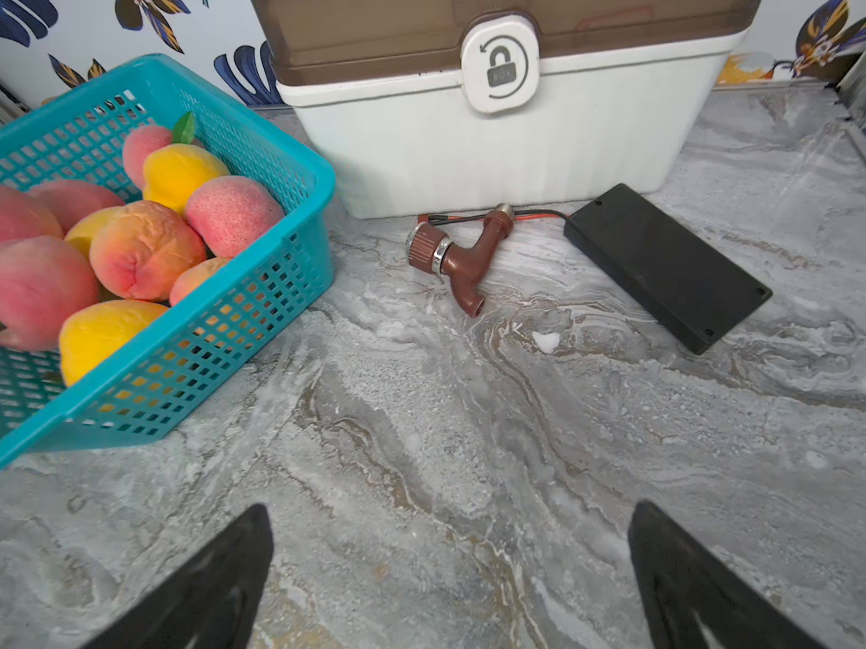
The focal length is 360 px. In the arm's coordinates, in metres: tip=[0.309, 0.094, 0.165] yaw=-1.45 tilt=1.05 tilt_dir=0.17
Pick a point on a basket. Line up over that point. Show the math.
Basket: at (100, 417)
Where the gripper would land: (478, 555)
Gap right in the picture: about -0.226 m
Gap up in the picture: about 0.064 m
Picture right, in the arm's axes = (cos(yaw), sin(yaw)) = (cos(-1.45), sin(-1.45)) = (0.121, -0.993)
Picture up, in the arm's axes = (-sin(yaw), cos(yaw)) = (0.993, 0.121)
Move = gap right * picture right + gap up * picture up = -0.226 * (0.121, -0.993) + 0.064 * (0.993, 0.121) = (0.036, 0.232) m
Target = tip + move = (0.309, 0.094) + (0.036, 0.232) = (0.345, 0.326) m
Distance to move = sqrt(0.036^2 + 0.232^2) = 0.235 m
Lined up before moving (within 0.02 m)? 0.235 >= 0.02, so no
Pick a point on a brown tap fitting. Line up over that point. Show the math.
Brown tap fitting: at (435, 255)
Where the gripper would land: (478, 555)
Gap right in the picture: about -0.028 m
Gap up in the picture: about 0.202 m
Picture right, in the arm's axes = (cos(yaw), sin(yaw)) = (cos(-1.45), sin(-1.45)) = (0.121, -0.993)
Picture up, in the arm's axes = (-sin(yaw), cos(yaw)) = (0.993, 0.121)
Move = gap right * picture right + gap up * picture up = -0.028 * (0.121, -0.993) + 0.202 * (0.993, 0.121) = (0.197, 0.052) m
Target = tip + move = (0.309, 0.094) + (0.197, 0.052) = (0.506, 0.146) m
Distance to move = sqrt(0.197^2 + 0.052^2) = 0.204 m
Lined up before moving (within 0.02 m)? 0.204 >= 0.02, so no
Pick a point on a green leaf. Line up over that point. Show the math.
Green leaf: at (183, 133)
Where the gripper would land: (478, 555)
Gap right in the picture: about -0.283 m
Gap up in the picture: about 0.336 m
Picture right, in the arm's axes = (cos(yaw), sin(yaw)) = (cos(-1.45), sin(-1.45)) = (0.121, -0.993)
Picture up, in the arm's axes = (-sin(yaw), cos(yaw)) = (0.993, 0.121)
Move = gap right * picture right + gap up * picture up = -0.283 * (0.121, -0.993) + 0.336 * (0.993, 0.121) = (0.299, 0.322) m
Target = tip + move = (0.309, 0.094) + (0.299, 0.322) = (0.608, 0.416) m
Distance to move = sqrt(0.299^2 + 0.322^2) = 0.439 m
Lined up before moving (within 0.02 m)? 0.439 >= 0.02, so no
